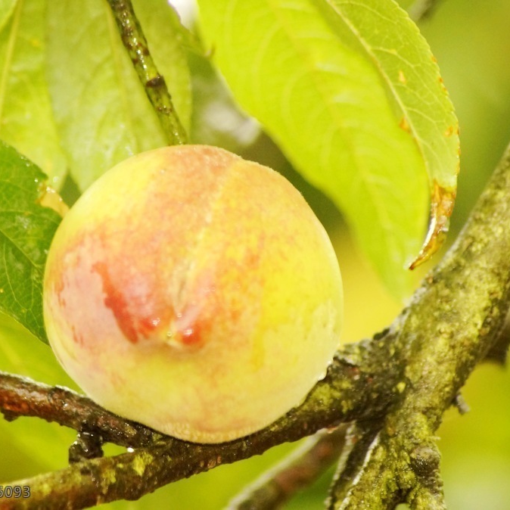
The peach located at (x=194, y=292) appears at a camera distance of 22.1 centimetres.
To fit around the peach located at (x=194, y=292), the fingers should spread 5.7 centimetres.
